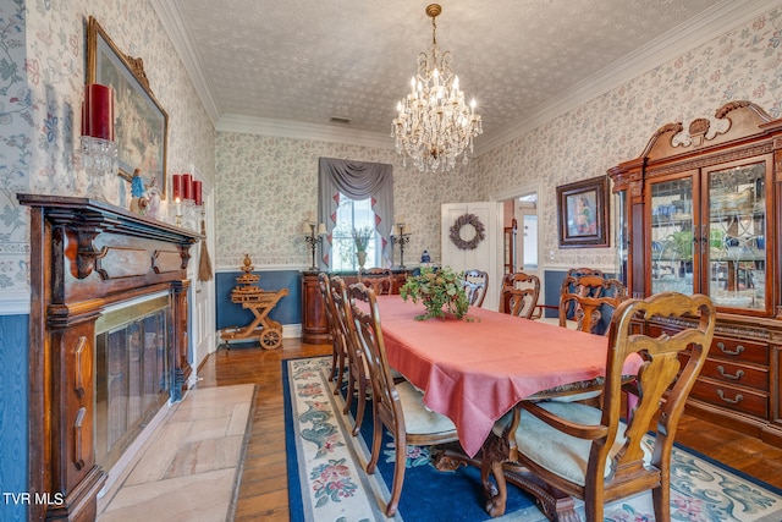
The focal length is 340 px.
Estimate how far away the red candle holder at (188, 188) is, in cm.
277.3
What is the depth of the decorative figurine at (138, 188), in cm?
199.8
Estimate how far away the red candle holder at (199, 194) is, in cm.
296.2
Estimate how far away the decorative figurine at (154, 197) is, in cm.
224.6
